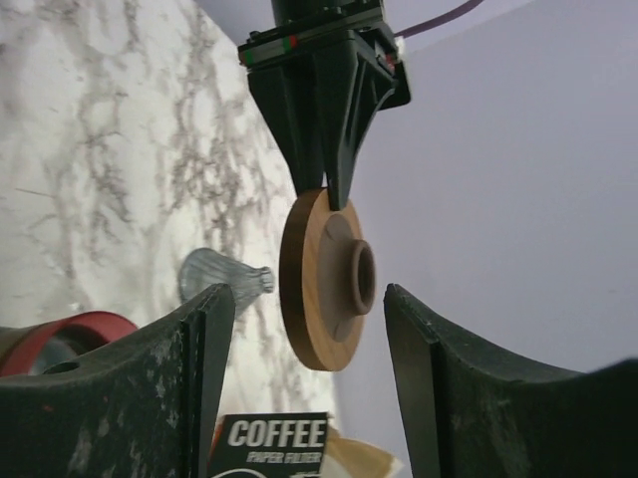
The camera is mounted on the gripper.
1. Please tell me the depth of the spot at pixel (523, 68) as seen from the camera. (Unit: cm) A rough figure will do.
74 centimeters
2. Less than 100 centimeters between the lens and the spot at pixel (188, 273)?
yes
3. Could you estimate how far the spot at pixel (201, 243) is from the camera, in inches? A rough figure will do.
19 inches
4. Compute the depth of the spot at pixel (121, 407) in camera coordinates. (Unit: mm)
66 millimeters
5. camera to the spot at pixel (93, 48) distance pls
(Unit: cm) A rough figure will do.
40 centimeters
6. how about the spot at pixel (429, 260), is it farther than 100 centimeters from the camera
no
